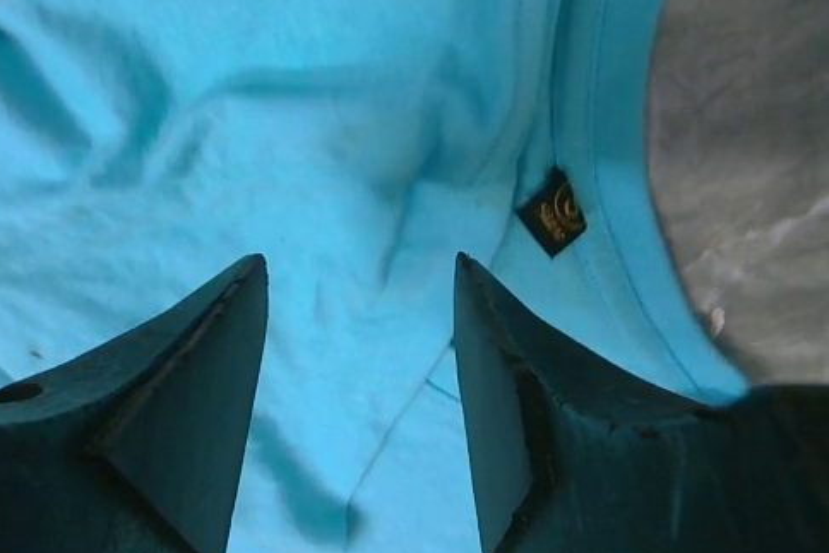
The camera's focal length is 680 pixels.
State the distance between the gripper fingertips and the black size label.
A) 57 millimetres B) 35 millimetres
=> A
